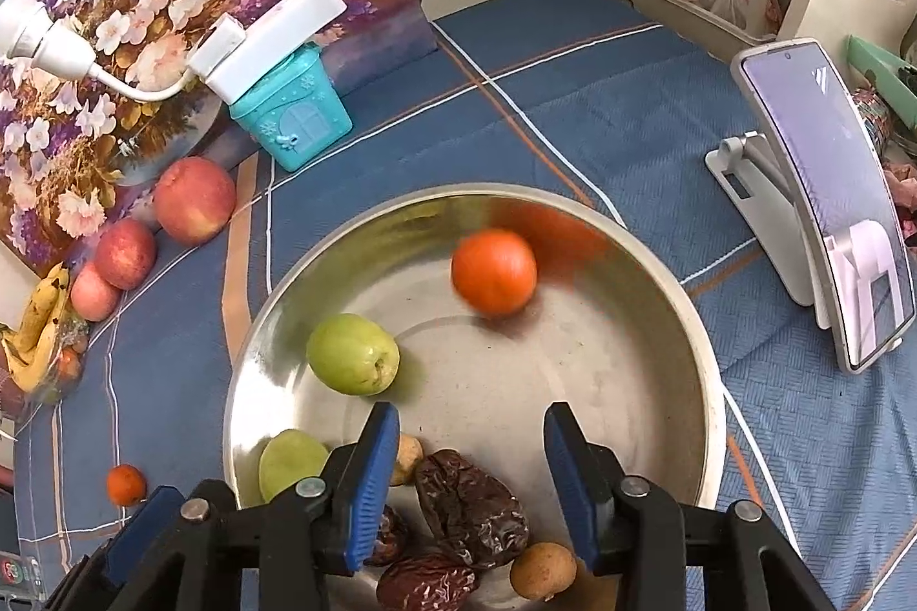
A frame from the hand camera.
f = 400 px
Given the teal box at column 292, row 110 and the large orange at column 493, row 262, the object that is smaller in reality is the large orange.
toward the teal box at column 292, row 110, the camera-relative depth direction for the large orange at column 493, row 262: farther
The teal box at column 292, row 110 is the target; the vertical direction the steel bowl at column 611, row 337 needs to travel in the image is up.
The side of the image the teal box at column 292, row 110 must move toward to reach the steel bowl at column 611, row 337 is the right.
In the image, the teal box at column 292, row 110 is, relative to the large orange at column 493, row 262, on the left.
